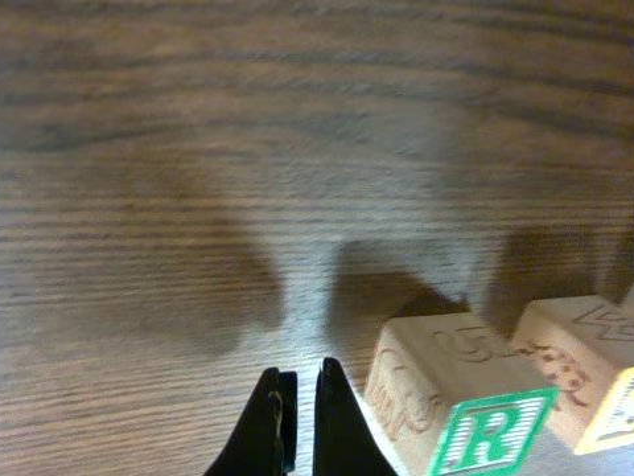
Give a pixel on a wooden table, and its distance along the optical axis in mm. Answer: (131, 158), 77 mm
